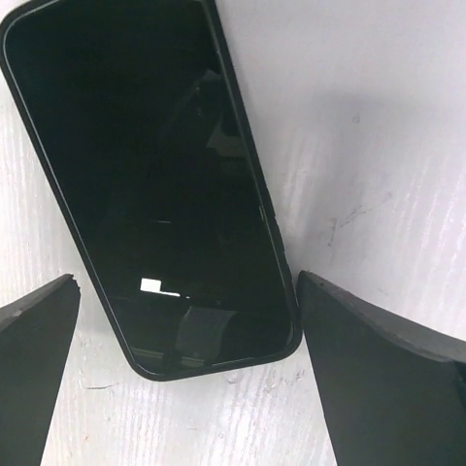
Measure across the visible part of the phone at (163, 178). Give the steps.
Physical size ≈ 7.9 cm
Endpoints: (61, 207), (256, 152)
Size in pixels = √((256 − 61)² + (207 − 152)²) = 203 px
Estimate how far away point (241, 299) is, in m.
0.153
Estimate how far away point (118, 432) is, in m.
0.194
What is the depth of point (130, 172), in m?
0.143
